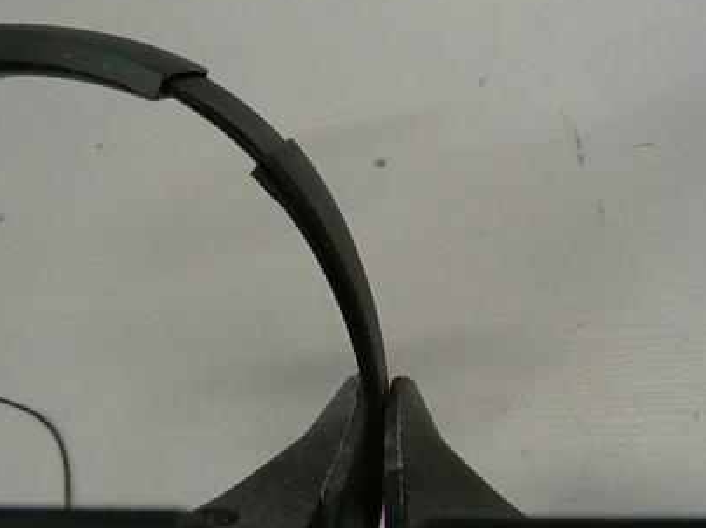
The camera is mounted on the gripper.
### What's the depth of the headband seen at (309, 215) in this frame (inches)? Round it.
about 5 inches

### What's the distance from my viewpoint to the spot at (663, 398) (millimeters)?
about 311 millimeters

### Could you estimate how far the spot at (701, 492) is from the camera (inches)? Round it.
about 12 inches

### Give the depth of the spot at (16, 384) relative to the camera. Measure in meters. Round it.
about 0.46 meters

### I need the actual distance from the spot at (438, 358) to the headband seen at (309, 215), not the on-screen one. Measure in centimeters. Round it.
about 25 centimeters

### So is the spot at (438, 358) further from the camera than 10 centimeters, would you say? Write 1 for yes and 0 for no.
1

